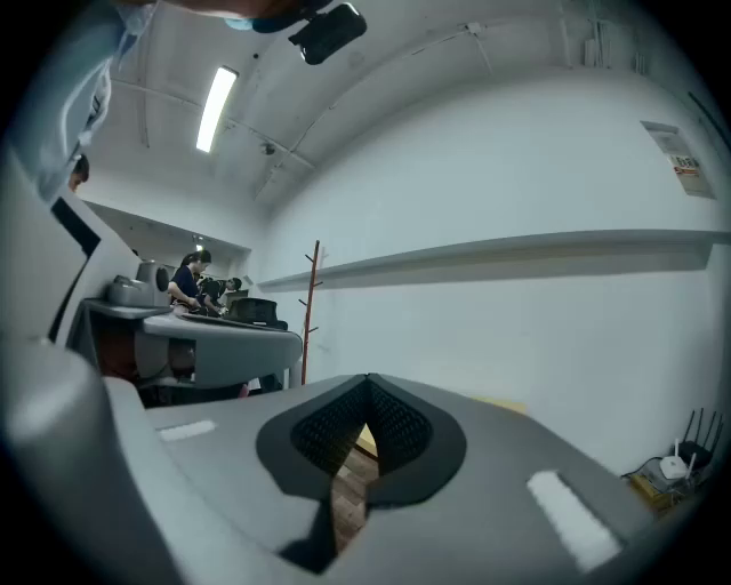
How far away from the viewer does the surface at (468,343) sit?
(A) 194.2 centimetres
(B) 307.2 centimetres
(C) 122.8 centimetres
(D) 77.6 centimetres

D

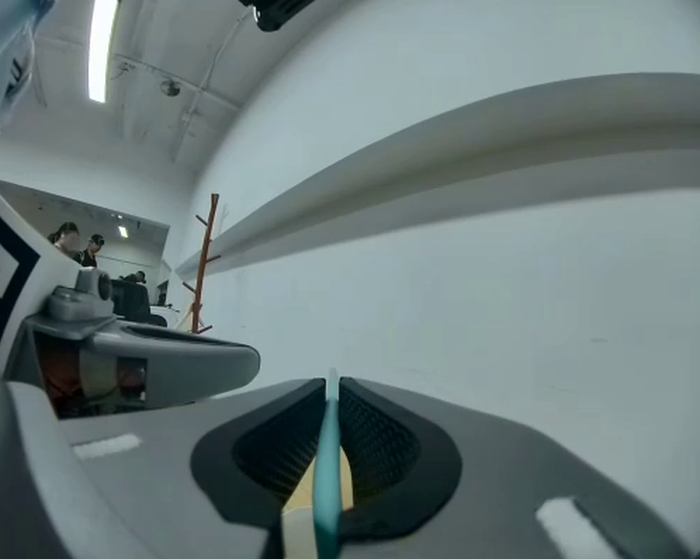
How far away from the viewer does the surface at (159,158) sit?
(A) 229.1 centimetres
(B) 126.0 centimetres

A

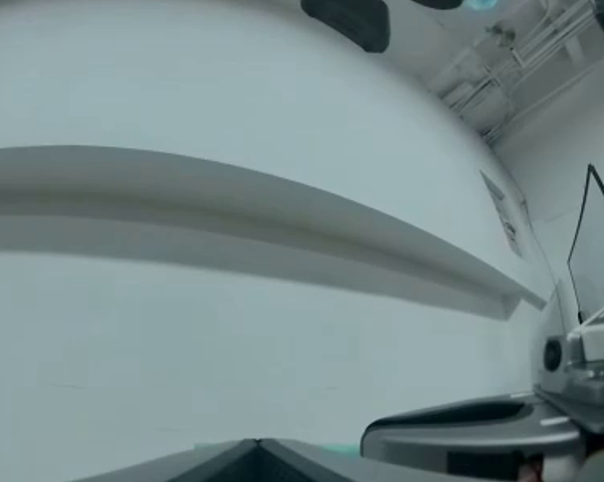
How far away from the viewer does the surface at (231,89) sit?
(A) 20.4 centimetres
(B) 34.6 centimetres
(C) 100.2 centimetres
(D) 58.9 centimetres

D

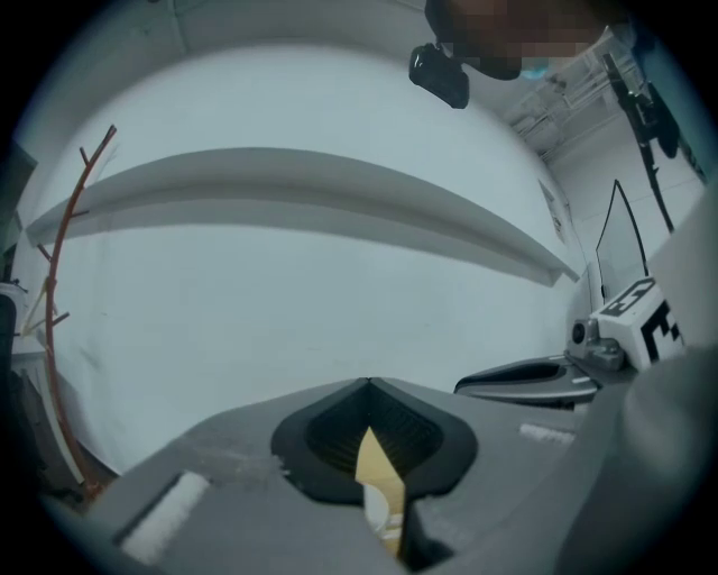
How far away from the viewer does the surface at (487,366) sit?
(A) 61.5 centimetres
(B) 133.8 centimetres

A

